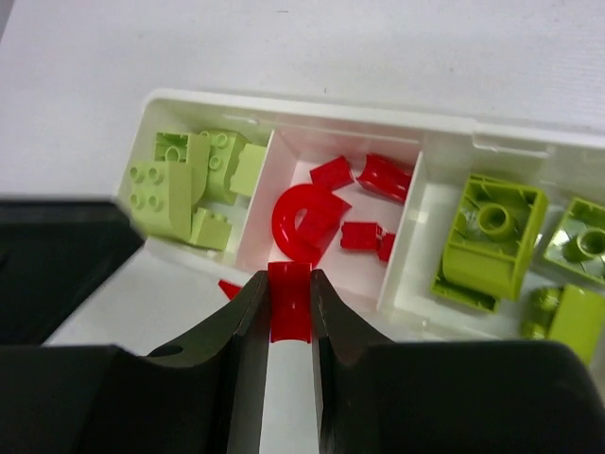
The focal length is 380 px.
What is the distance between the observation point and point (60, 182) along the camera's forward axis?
0.357 m

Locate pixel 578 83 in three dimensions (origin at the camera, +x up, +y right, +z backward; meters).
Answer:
(0.077, 0.145, -0.196)

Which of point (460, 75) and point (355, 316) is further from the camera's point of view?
point (460, 75)

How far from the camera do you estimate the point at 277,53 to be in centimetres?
27.8

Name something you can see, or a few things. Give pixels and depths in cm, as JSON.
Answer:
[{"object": "white tray", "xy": [444, 134], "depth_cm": 16.3}]

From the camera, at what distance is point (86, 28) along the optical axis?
0.382m

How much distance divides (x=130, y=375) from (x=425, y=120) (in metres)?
0.158

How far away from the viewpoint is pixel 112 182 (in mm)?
327

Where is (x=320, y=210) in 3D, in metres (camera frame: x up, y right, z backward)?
(0.011, 0.010, -0.218)

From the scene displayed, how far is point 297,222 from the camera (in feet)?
0.768

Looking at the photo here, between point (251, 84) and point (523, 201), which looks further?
point (251, 84)

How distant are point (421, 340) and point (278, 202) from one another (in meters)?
0.120

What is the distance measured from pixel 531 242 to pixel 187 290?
0.726ft

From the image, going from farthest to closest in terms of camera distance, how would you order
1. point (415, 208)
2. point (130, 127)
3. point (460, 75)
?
point (130, 127)
point (460, 75)
point (415, 208)

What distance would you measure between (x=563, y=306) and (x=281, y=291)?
108 millimetres

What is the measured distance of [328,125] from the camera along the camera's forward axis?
19.4 centimetres

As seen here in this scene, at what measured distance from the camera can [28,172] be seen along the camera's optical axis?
0.381m

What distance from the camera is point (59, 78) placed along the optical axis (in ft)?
1.270
